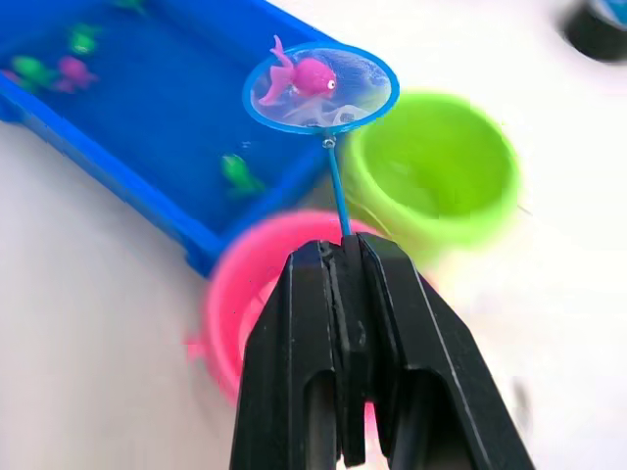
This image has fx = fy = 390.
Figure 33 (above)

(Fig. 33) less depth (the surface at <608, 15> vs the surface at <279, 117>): the surface at <279, 117>
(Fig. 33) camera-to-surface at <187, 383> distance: 24.0 centimeters
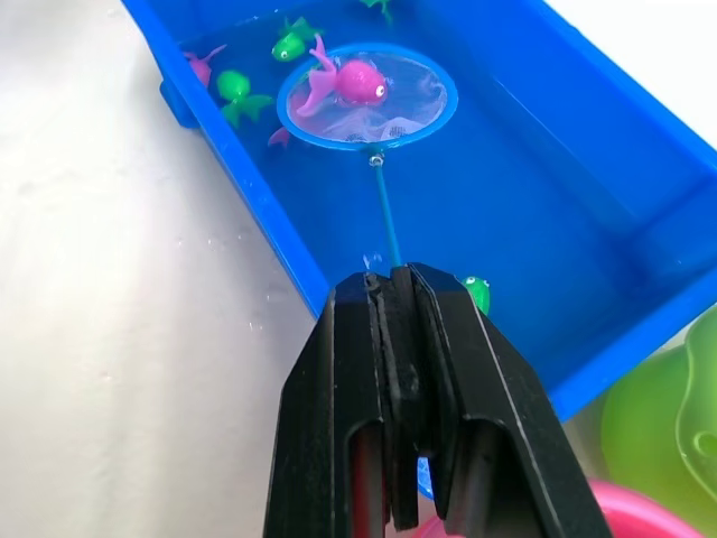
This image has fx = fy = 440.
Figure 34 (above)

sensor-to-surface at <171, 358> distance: 21.0 centimeters
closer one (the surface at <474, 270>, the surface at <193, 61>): the surface at <474, 270>
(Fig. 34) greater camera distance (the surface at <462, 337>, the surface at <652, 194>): the surface at <652, 194>
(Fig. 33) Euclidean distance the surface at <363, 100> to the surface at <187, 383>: 19.8 centimeters
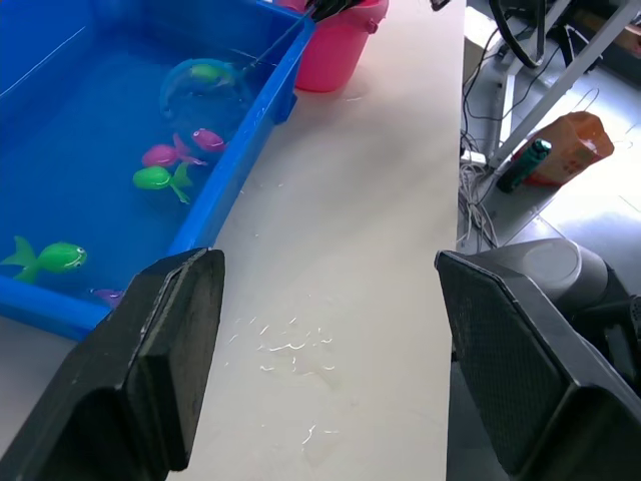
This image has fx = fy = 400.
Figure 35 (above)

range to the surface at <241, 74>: 34.6 centimeters
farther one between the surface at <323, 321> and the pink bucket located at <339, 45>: the pink bucket located at <339, 45>
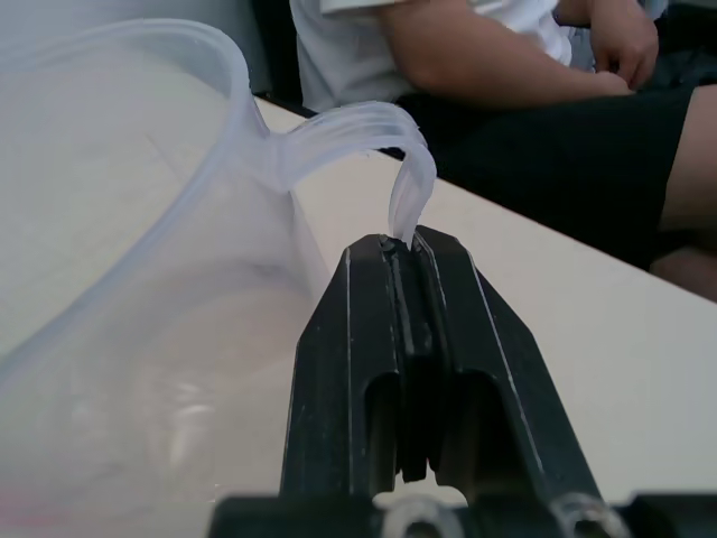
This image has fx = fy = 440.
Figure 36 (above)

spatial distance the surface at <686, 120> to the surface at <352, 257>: 44.3 centimeters
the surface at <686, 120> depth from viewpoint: 38.3 centimeters
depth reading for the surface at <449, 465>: 6.4 centimeters
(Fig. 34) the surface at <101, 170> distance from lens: 25.6 centimeters
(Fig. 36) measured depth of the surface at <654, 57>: 60.0 centimeters
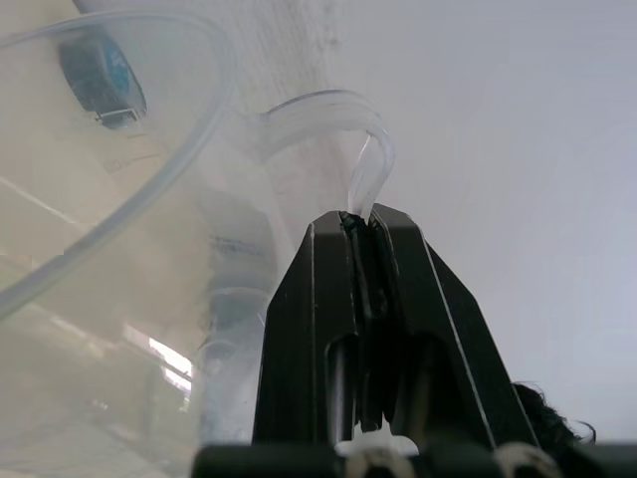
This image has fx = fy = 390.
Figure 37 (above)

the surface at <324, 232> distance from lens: 7.3 centimeters
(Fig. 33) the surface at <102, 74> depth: 32.0 centimeters
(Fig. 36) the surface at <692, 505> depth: 5.3 centimeters
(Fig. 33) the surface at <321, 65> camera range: 20.3 centimeters
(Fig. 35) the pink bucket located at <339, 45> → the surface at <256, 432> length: 30.6 centimeters
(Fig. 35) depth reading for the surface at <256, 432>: 21.6 centimeters
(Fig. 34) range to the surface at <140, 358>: 20.9 centimeters
